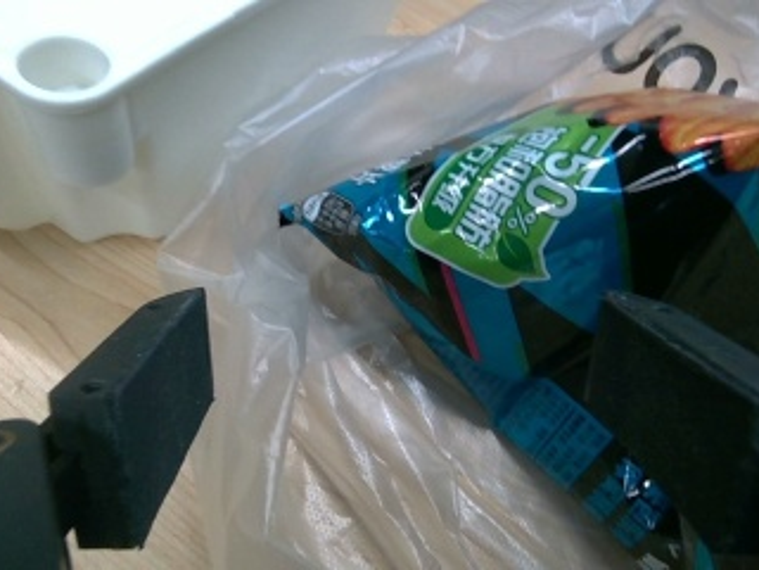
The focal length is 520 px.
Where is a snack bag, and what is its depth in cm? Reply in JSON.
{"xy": [667, 195], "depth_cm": 10.8}
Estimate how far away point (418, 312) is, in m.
0.145
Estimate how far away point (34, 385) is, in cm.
14.0
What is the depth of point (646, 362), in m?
0.080
